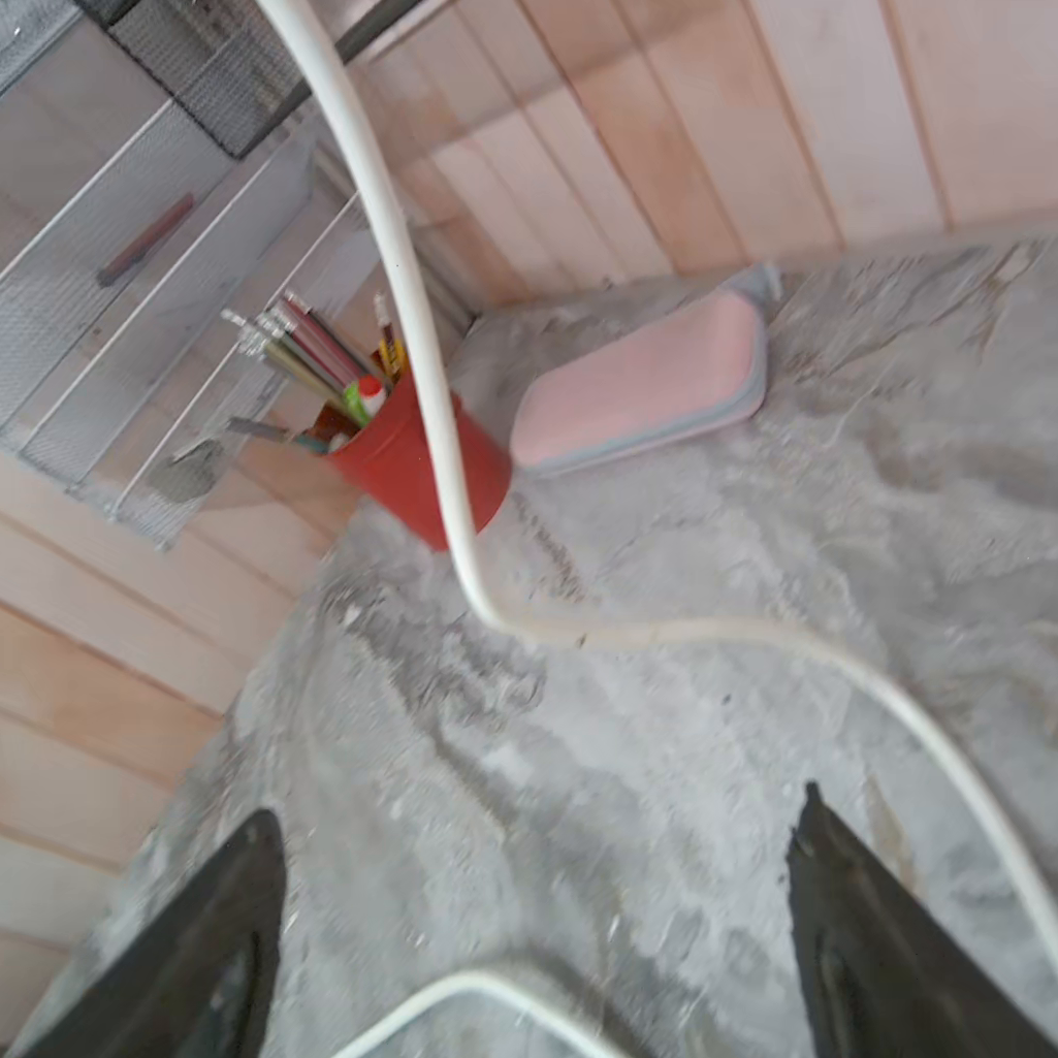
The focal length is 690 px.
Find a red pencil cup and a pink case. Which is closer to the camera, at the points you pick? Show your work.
Red pencil cup: pixel (386, 459), depth ~ 45.4 cm
Pink case: pixel (675, 382), depth ~ 39.8 cm
Compare the depths: 39.8 < 45.4
Closer to the camera: pink case
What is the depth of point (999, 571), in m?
0.266
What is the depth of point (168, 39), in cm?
46.7
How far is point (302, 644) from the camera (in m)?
0.574
